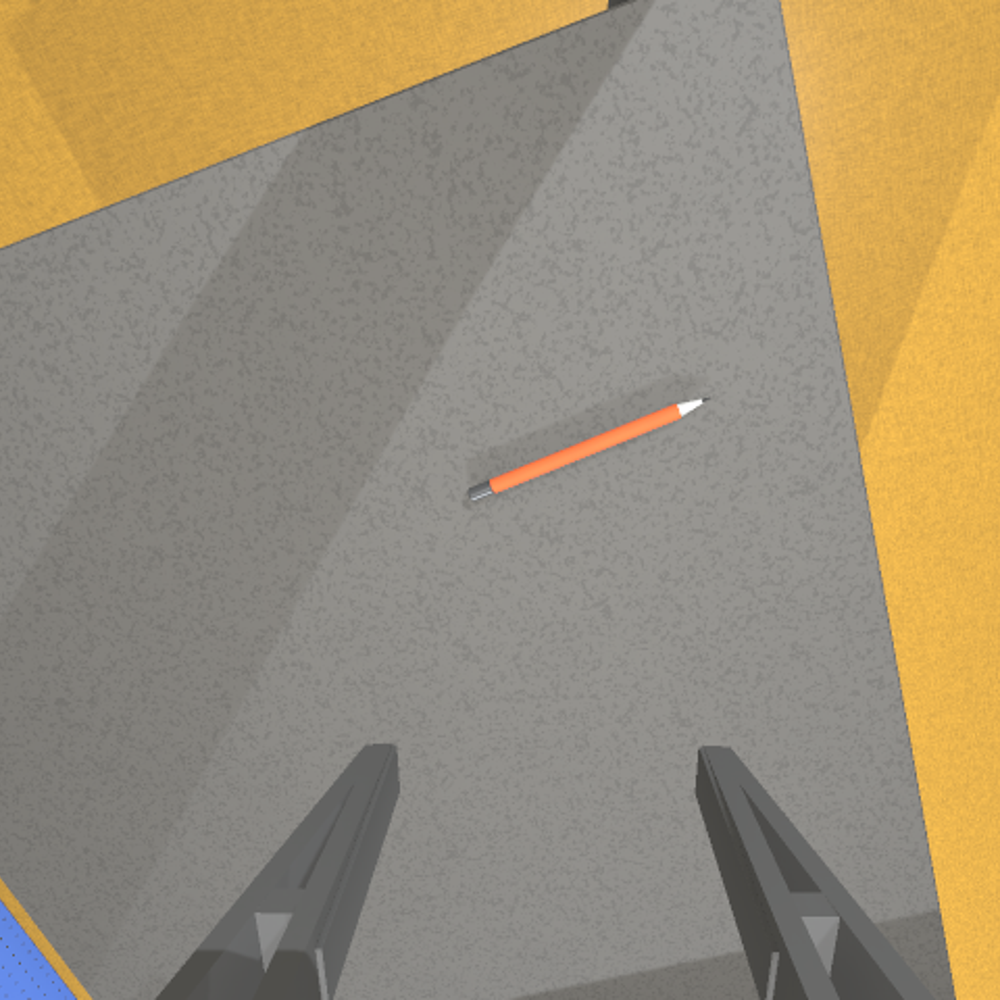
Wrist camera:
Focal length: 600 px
Input: In the camera on the hand, the pen at pixel (582, 448) is how much up or down from the gripper center line, in cm?
Output: Nudge it 0.4cm up.
Input: The pen at pixel (582, 448) sits on which side of the fingers, left or right?
Output: Going by the photo, right.
Input: How big is the sideways gap from the hand to point (132, 609), and which way, in cm?
Output: 26.9cm to the left to line up with point (132, 609).
Input: Which way is point (373, 326), left or right of the gripper jaws?
Output: My answer: left.
Input: In gripper-forward terms, how far away is the pen at pixel (582, 448) from the tips, in cm?
Output: 25.6cm.
Input: Up or down, and how much, to bring the fingers in line with point (373, 326) in the wrist camera picture, in cm?
Output: Moving 7.1cm up aligns it.
Input: up or down in the cam view to aim at point (536, 805)
Output: Down.
